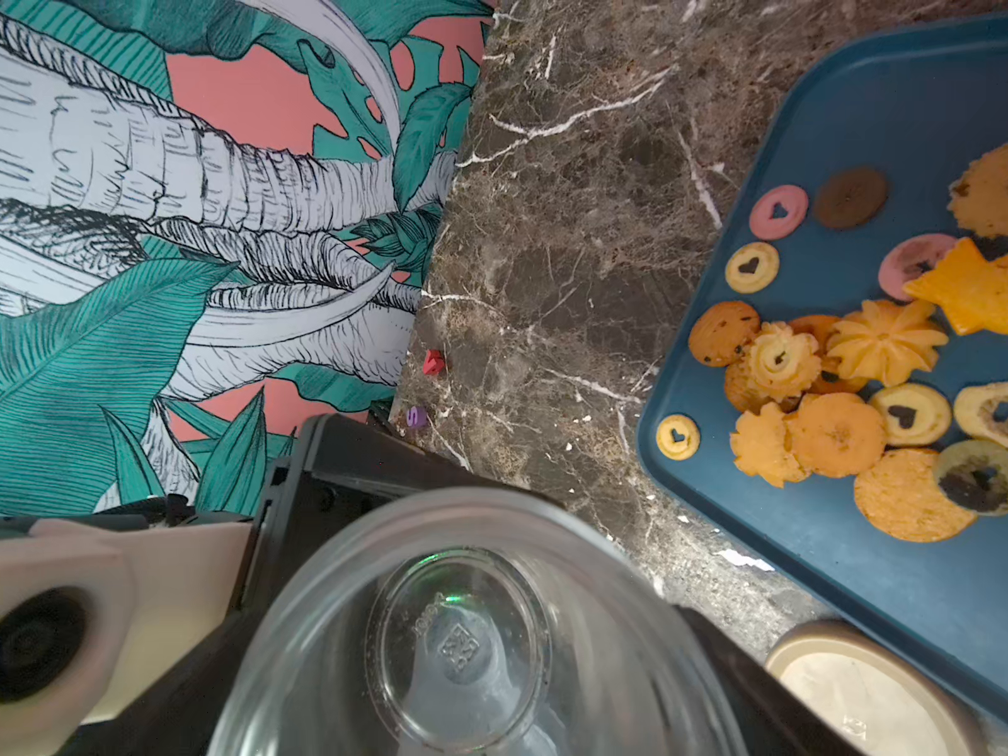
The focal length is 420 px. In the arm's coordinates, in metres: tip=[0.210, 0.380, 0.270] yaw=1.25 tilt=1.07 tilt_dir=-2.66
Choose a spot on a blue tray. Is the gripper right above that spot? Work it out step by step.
Blue tray: at (925, 96)
Where the gripper would land: (807, 541)
Error right in the picture ≈ 0.078 m
Error up in the picture ≈ 0.217 m
Picture right, in the arm's axes = (cos(yaw), sin(yaw)) = (cos(1.25), sin(1.25)) = (0.315, 0.949)
Picture up, in the arm's axes = (-sin(yaw), cos(yaw)) = (-0.949, 0.315)
Move = error right * picture right + error up * picture up = 0.078 * (0.315, 0.949) + 0.217 * (-0.949, 0.315) = (-0.181, 0.142) m
Target = tip + move = (0.210, 0.380) + (-0.181, 0.142) = (0.029, 0.522) m
Length of the move = sqrt((-0.181)^2 + 0.142^2) = 0.230 m
Lined up (within 0.02 m)? 0.230 >= 0.02, so no
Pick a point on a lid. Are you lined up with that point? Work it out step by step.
Lid: at (859, 686)
Where the gripper would land: (807, 541)
Error right in the picture ≈ 0.013 m
Error up in the picture ≈ -0.066 m
Picture right, in the arm's axes = (cos(yaw), sin(yaw)) = (cos(1.25), sin(1.25)) = (0.315, 0.949)
Picture up, in the arm's axes = (-sin(yaw), cos(yaw)) = (-0.949, 0.315)
Move = error right * picture right + error up * picture up = 0.013 * (0.315, 0.949) + (-0.066) * (-0.949, 0.315) = (0.067, -0.008) m
Target = tip + move = (0.210, 0.380) + (0.067, -0.008) = (0.277, 0.372) m
Length of the move = sqrt(0.067^2 + (-0.008)^2) = 0.067 m
Lined up (within 0.02 m)? 0.067 >= 0.02, so no
